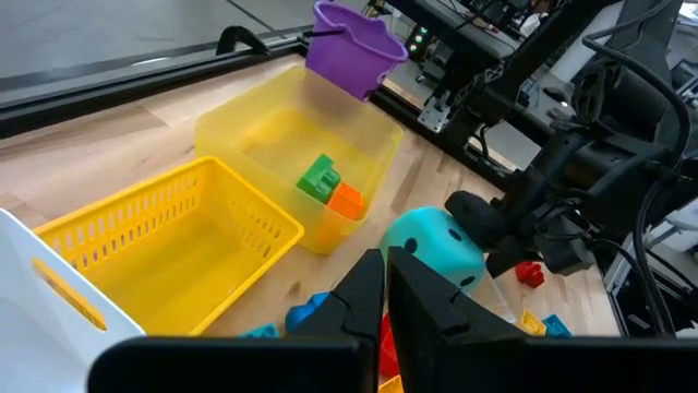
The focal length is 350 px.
Suppose the yellow basket at pixel [172, 245] gets flicked horizontally so it crosses the whole picture before leaving. Does it go left or right?
right
If the image were mistakenly rotated a full 360 degrees, which side of centre would the yellow basket at pixel [172, 245] land on, right or left?
left
